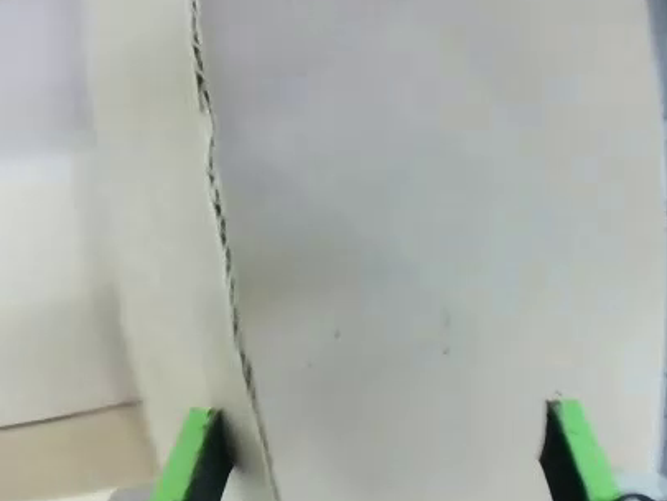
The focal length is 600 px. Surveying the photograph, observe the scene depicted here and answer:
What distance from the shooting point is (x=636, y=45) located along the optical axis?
1.345 feet

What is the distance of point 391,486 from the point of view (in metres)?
0.39

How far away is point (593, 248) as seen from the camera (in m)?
0.42

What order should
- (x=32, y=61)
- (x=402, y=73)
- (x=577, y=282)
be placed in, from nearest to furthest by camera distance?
1. (x=32, y=61)
2. (x=402, y=73)
3. (x=577, y=282)

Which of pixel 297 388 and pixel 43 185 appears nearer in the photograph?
pixel 43 185

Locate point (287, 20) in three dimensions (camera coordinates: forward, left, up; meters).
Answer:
(0.329, 0.028, 0.134)

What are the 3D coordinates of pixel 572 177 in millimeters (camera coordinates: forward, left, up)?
(404, -172, 53)

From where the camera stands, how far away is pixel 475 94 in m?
0.37

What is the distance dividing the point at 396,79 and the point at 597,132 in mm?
167

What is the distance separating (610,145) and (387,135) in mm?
184

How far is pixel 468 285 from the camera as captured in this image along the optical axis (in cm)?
38.9

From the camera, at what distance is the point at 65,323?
12.30 inches

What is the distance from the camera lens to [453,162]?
0.37m

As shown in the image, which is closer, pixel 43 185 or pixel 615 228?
pixel 43 185

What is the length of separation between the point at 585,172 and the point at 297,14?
0.23m

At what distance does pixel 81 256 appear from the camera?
31.1 cm

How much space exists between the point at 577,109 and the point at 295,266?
233mm

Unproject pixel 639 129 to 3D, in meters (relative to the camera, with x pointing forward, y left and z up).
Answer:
(0.420, -0.241, 0.096)

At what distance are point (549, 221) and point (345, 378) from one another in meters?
0.18

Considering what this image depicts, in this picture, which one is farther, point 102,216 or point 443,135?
point 443,135

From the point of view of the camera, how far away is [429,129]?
36.5cm

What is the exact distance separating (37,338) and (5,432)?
6.4 cm

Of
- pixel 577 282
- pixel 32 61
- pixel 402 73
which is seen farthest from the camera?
pixel 577 282
